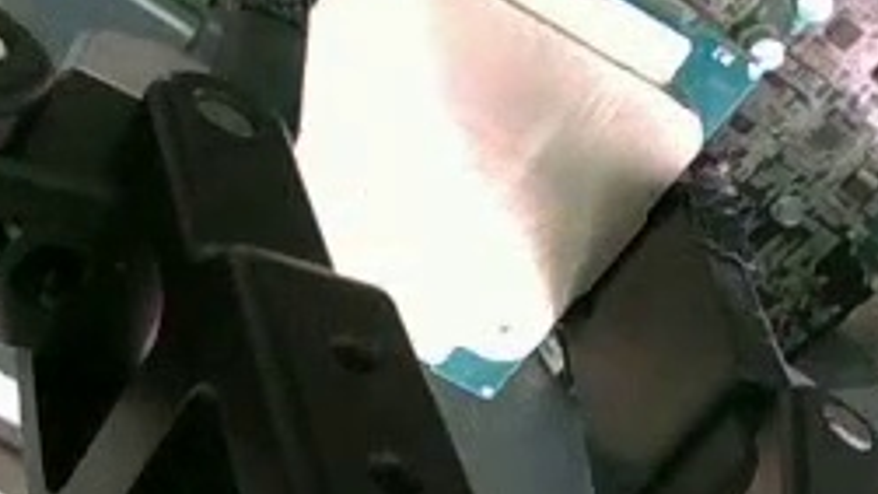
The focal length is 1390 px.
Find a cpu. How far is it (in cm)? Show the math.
Location: (491, 145)
Opposite edges: (314, 0), (625, 246)
Span in the image = √((625 - 314)² + (246 - 0)²) = 397 px
True span ≈ 4.3 cm
Distance from the camera = focal length × true span / span in the image = 1390 × 4.3 / 397 = 15.1 cm
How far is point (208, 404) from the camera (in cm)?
8.6
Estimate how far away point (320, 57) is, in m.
0.140
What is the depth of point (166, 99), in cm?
10.8
